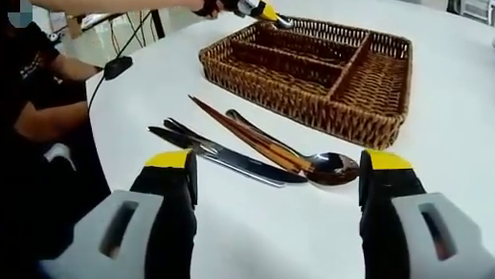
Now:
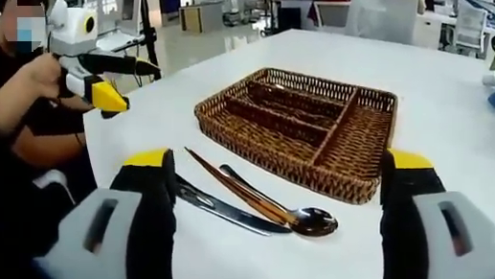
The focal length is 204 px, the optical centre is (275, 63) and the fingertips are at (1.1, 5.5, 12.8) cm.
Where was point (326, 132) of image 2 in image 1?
[341, 70]
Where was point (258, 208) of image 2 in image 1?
[268, 155]
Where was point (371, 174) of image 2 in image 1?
[391, 117]
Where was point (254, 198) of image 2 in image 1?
[263, 144]
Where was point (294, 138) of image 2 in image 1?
[306, 80]
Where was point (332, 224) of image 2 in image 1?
[352, 169]
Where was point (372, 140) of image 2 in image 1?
[389, 84]
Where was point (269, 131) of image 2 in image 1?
[279, 74]
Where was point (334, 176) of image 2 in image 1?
[354, 113]
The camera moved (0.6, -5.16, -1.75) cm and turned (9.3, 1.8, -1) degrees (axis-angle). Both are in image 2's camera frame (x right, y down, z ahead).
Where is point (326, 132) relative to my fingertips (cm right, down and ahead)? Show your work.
Same point in image 1: (341, 70)
Lens distortion: too large to triangulate
Depth ≈ 30.6 cm
Right of the camera ≈ 8.2 cm
Down from the camera ≈ 11.2 cm
Offset = (right, down, depth) - fingertips = (8.2, 11.2, 30.6) - (1.1, 5.5, 12.8) = (7.1, 5.7, 17.8) cm
Between the fingers? no
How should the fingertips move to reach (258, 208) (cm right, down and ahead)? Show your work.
Same point in image 1: (268, 155)
Lens distortion: too large to triangulate
Depth ≈ 21.9 cm
Right of the camera ≈ -2.4 cm
Down from the camera ≈ 19.4 cm
Offset = (right, down, depth) - fingertips = (-2.4, 19.4, 21.9) - (1.1, 5.5, 12.8) = (-3.5, 13.9, 9.1) cm
Between the fingers? no
